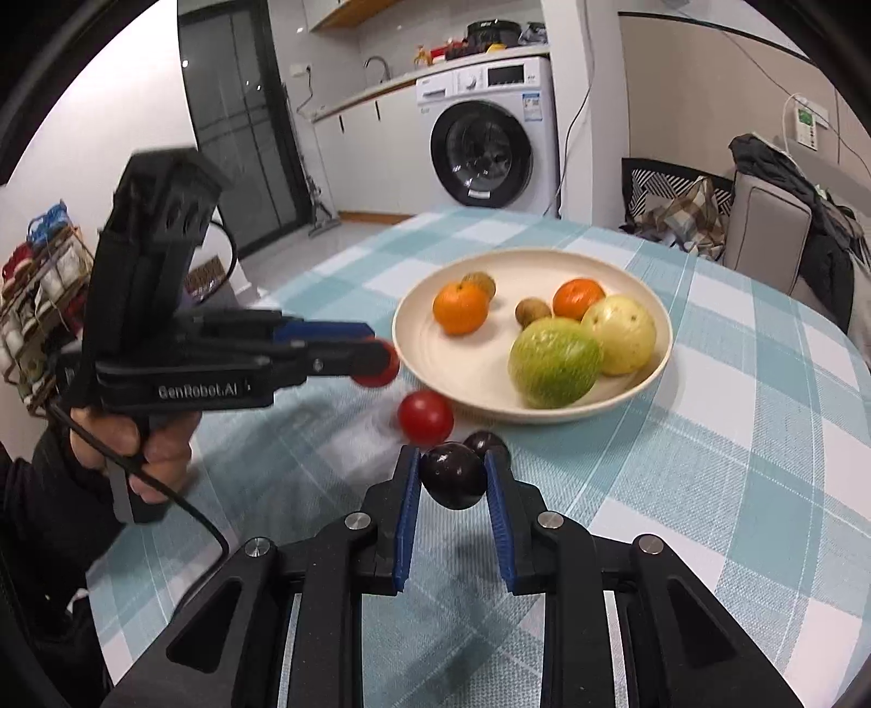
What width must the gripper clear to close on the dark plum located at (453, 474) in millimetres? Best guess: 22 mm.
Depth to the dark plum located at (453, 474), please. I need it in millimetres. That's 110 mm.
